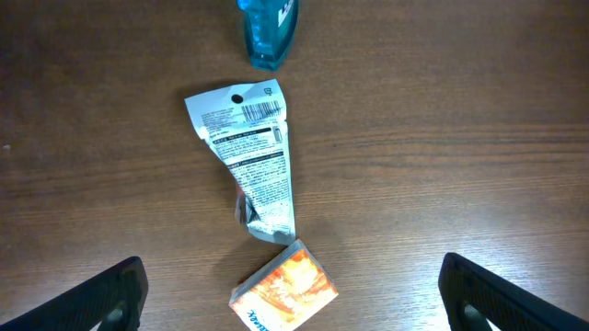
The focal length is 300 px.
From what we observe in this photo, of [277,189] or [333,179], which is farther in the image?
[333,179]

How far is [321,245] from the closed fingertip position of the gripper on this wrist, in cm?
17.7

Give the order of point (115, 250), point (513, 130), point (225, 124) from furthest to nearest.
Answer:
point (513, 130), point (115, 250), point (225, 124)

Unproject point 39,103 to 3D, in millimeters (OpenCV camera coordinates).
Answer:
(-214, -52, 247)

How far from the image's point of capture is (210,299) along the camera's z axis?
0.851 feet

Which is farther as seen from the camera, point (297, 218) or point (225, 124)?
point (297, 218)

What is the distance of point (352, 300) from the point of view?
26.9 cm

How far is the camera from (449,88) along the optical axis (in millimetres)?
273

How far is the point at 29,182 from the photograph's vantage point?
9.74 inches

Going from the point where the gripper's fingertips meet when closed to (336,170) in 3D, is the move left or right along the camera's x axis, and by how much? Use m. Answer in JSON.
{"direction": "right", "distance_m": 0.037}

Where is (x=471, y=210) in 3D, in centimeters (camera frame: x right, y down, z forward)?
(16.4, 4.1, 27.6)

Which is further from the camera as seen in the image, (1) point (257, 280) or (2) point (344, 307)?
(2) point (344, 307)

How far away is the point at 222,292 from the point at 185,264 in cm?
4.1

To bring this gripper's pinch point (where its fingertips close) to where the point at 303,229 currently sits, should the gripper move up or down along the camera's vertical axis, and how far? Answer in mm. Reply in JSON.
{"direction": "down", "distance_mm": 23}

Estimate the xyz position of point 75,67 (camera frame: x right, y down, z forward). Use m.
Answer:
(-0.185, -0.083, 0.249)

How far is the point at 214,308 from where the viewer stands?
0.26 meters

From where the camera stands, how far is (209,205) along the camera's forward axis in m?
0.26

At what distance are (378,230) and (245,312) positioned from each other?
133 millimetres

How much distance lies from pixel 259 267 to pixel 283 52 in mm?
184

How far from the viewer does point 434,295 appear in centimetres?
27.5

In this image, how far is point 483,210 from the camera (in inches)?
10.90

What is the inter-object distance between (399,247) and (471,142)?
118mm

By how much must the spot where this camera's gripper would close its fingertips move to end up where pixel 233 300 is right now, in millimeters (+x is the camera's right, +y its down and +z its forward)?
(-49, 74, 143)

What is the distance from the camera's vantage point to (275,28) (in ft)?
0.62

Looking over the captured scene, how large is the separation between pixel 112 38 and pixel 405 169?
0.28 metres

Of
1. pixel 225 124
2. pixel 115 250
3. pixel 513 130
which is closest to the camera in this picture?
pixel 225 124

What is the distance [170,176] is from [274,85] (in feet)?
0.39
